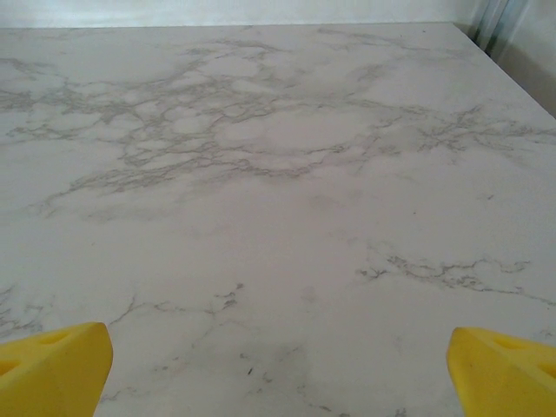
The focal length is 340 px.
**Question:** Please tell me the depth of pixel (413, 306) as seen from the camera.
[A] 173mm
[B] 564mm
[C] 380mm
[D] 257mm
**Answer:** [A] 173mm

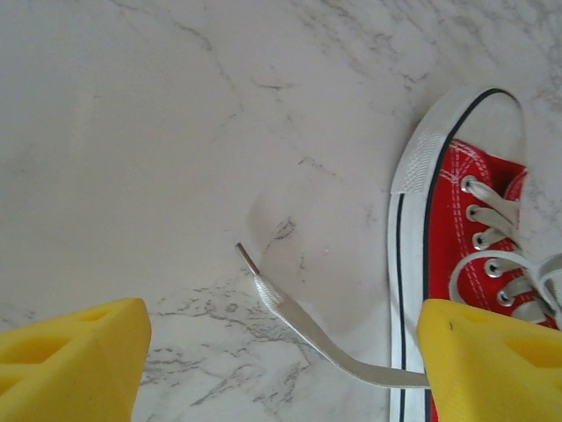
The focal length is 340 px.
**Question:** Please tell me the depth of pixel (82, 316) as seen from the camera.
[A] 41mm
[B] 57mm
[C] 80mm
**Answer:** [C] 80mm

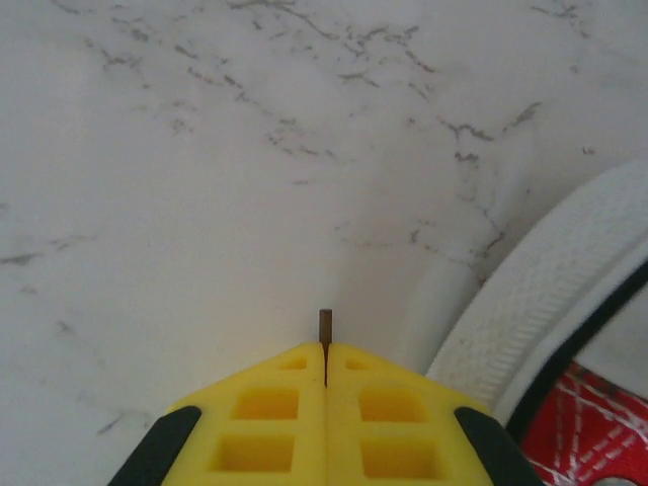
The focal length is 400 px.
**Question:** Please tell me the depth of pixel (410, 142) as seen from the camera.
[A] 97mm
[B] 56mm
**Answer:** [A] 97mm

